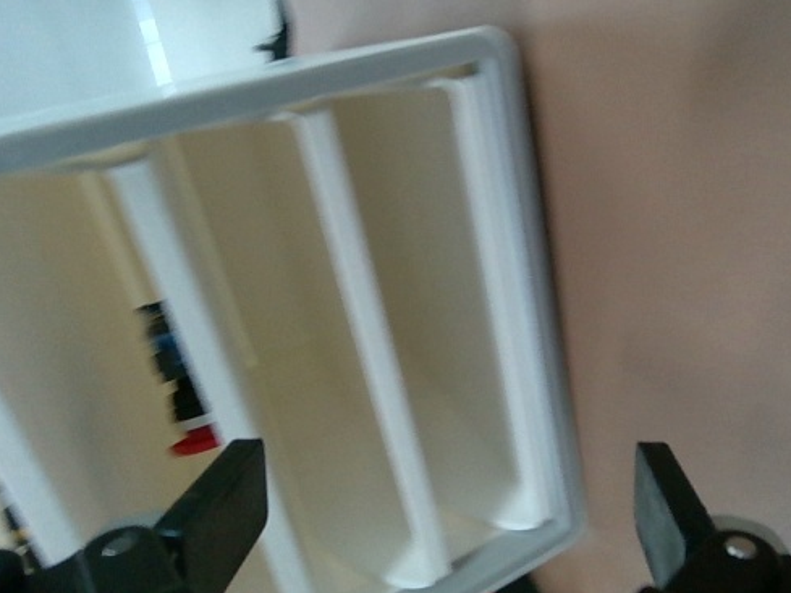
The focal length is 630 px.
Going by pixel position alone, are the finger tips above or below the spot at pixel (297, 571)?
above
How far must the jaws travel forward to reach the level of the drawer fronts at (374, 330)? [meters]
0.107 meters
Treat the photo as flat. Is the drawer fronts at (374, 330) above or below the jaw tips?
above
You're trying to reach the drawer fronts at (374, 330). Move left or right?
left
